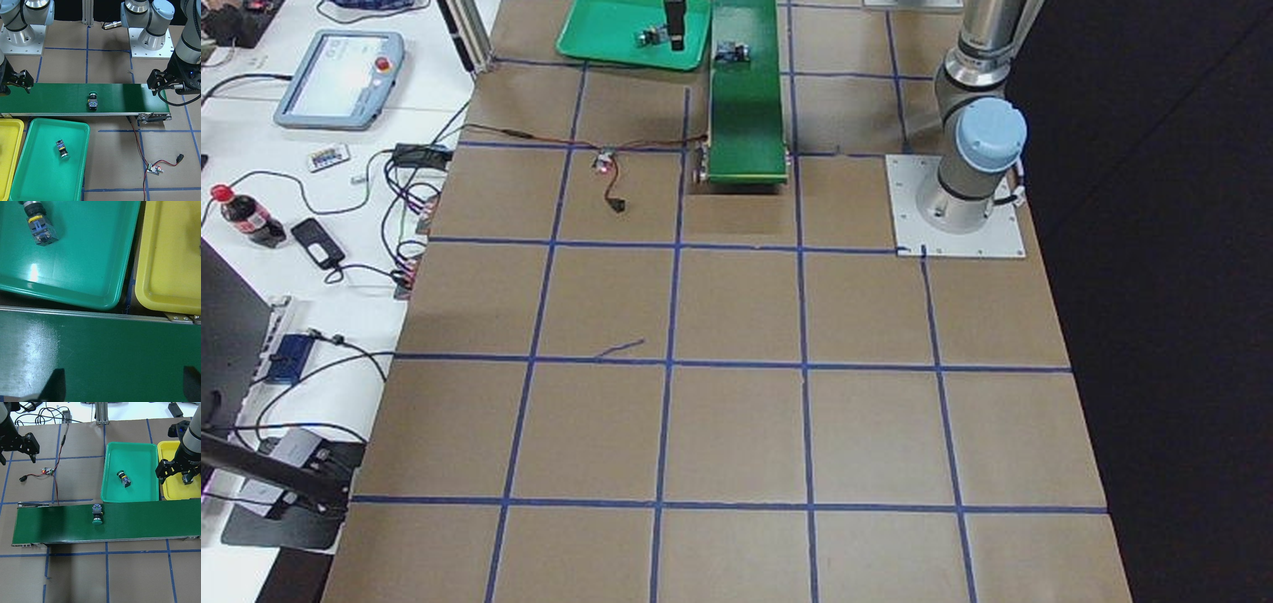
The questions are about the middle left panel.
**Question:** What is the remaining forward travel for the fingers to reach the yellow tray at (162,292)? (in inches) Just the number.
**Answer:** 7.6

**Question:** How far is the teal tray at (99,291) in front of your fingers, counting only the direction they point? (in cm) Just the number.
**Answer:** 19.9

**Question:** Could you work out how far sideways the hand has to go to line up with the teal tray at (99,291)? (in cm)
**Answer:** 2.9 left

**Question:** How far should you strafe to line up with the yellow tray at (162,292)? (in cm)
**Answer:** 8.3 right

